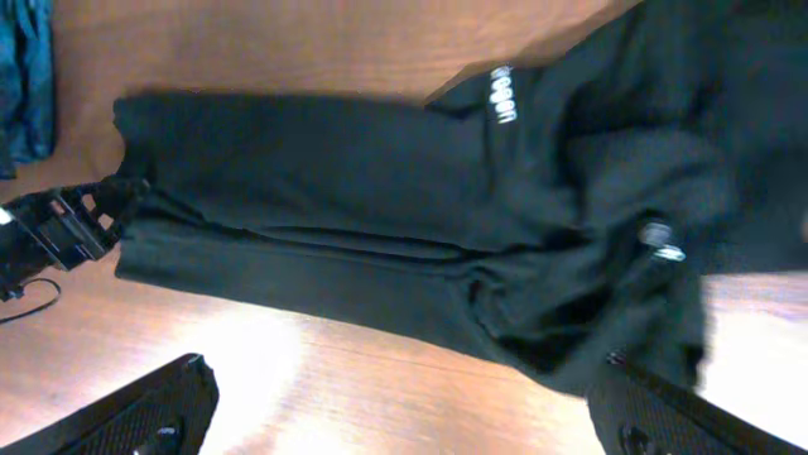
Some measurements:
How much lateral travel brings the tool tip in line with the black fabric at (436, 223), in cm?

2.7cm right

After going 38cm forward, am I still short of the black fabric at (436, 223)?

no

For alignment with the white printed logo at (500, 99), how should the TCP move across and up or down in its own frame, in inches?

2.7in right; 1.3in up

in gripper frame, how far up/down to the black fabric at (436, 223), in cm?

6.1cm down

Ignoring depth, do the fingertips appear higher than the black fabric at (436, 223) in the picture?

no

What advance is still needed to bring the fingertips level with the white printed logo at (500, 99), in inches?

~8.9in

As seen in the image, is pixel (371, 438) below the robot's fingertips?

yes

